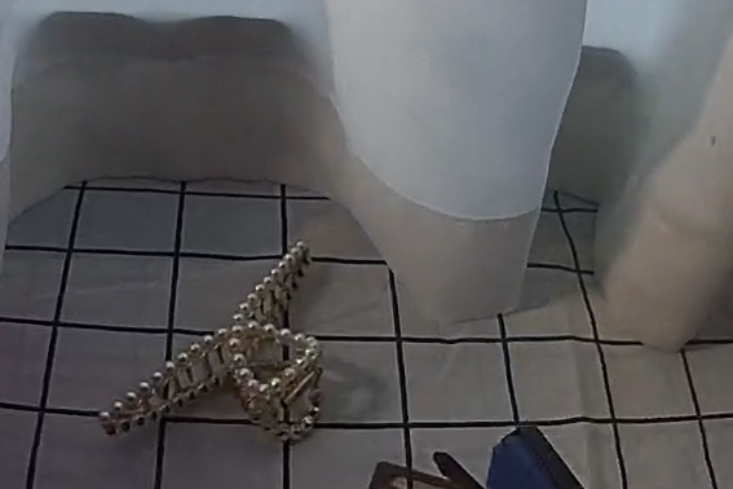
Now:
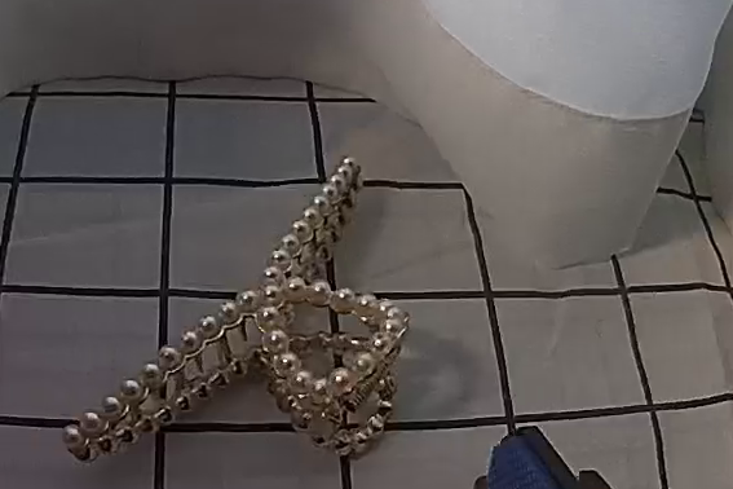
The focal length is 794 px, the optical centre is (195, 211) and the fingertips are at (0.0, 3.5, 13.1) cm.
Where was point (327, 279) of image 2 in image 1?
[280, 324]
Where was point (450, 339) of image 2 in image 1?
[366, 368]
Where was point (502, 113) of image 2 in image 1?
[401, 213]
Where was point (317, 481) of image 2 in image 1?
[266, 458]
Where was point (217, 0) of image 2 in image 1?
[215, 126]
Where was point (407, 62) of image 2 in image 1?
[341, 174]
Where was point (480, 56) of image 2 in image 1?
[380, 177]
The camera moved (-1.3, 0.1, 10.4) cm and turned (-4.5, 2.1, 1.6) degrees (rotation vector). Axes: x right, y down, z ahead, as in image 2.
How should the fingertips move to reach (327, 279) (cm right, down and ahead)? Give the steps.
Same point in image 1: (280, 324)
Lens distortion: small
Corrected for the turn = (280, 324) rotated by (4.5, -2.1, -1.6) degrees = (252, 259)
Disparity in x = 252 - 327 = -75 px
Pixels from centre = 252 - 195 = 57 px
Depth = (focal length * move right - pixels from centre * move ahead) / disparity = (794 * (-1.3) - 57 * 10.4) / (-75) = (-1032.2 - 592.8) / (-75) = -1625 / (-75) = 21.7 cm
Right of the camera = (x - centre x) * depth / focal length = (327 - 195) * 21.7 / 794 = 3.6 cm
Down from the camera = (y - centre y) * depth / focal length = (279 - 211) * 21.7 / 794 = 1.9 cm
From the fingertips = (right, down, depth) - fingertips = (3.6, 1.9, 21.7) - (0.0, 3.5, 13.1) = (3.6, -1.6, 8.6) cm
Between the fingers? no
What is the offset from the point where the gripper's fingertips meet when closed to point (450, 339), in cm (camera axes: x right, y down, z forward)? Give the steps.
Same point in image 1: (366, 368)
Lens distortion: small
Corrected for the turn = (366, 368) rotated by (4.5, -2.1, -1.6) degrees = (337, 299)
Disparity in x = 337 - 450 = -113 px
Pixels from centre = 337 - 195 = 142 px
Depth = (focal length * move right - pixels from centre * move ahead) / disparity = (794 * (-1.3) - 142 * 10.4) / (-113) = (-1032.2 - 1476.8) / (-113) = -2509 / (-113) = 22.2 cm
Right of the camera: about 7.5 cm
Down from the camera: about 3.7 cm
From the fingertips = (right, down, depth) - fingertips = (7.5, 3.7, 22.2) - (0.0, 3.5, 13.1) = (7.5, 0.2, 9.1) cm
Between the fingers? no
